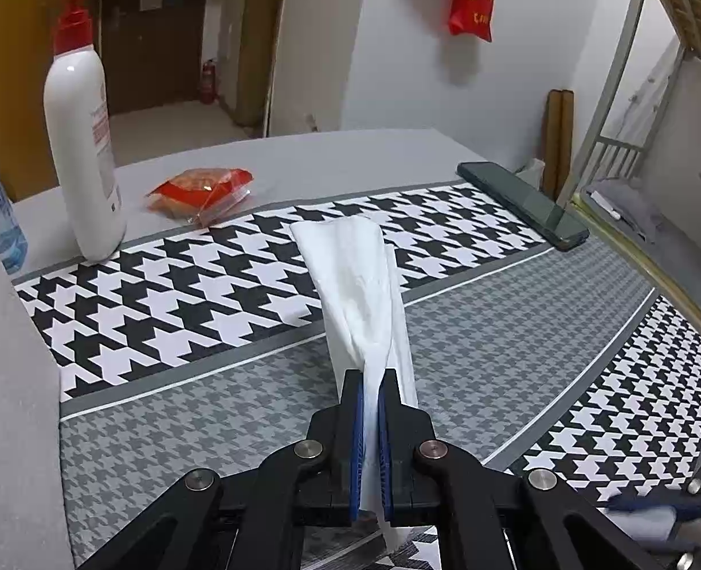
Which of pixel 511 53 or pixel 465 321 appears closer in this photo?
pixel 465 321

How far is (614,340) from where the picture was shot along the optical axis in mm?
220

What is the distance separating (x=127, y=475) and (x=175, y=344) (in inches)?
3.01

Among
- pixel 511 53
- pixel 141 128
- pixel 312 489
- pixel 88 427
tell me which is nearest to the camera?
pixel 312 489

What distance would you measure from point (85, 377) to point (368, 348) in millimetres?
154

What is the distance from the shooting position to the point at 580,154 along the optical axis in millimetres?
1048

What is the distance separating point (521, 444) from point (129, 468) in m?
0.192

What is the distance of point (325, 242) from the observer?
14.5 centimetres

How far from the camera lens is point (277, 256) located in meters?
0.237

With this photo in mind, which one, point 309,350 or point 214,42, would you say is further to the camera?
point 214,42

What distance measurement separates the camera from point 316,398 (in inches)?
6.49

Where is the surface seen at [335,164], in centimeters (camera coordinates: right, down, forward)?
(-1.7, -12.7, 35.9)

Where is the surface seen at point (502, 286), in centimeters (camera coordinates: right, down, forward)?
(11.4, 0.1, 24.8)

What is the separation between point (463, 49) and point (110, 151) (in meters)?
1.508

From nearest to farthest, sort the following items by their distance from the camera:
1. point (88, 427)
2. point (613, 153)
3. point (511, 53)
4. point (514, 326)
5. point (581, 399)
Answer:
point (88, 427), point (581, 399), point (514, 326), point (613, 153), point (511, 53)

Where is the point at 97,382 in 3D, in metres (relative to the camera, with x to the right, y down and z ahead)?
(-0.134, 0.050, 0.146)

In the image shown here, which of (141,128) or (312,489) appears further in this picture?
(141,128)

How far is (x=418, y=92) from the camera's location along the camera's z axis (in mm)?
1274

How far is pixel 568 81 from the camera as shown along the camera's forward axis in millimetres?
1627

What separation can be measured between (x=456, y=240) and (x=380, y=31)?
113.4 centimetres

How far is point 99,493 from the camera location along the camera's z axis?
10.6cm

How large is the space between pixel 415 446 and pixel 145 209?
282 millimetres

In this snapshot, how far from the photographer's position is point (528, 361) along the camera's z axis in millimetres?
197
